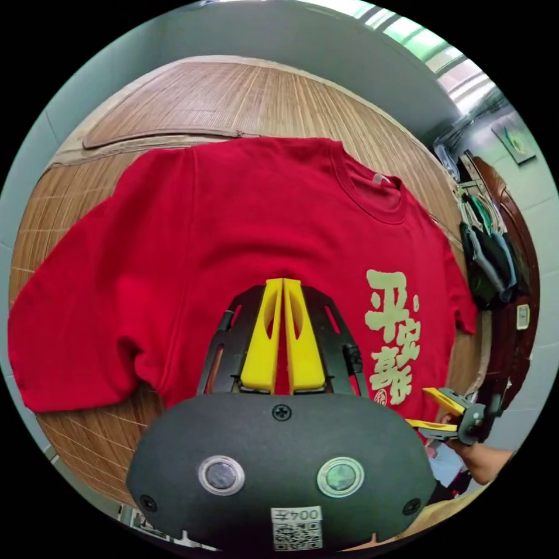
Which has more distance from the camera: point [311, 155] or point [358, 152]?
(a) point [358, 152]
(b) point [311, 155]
(a)
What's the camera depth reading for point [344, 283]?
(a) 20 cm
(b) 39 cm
(a)
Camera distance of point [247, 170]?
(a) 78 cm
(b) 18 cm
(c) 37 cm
(b)
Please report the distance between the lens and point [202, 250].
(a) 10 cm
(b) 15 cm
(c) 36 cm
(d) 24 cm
(b)
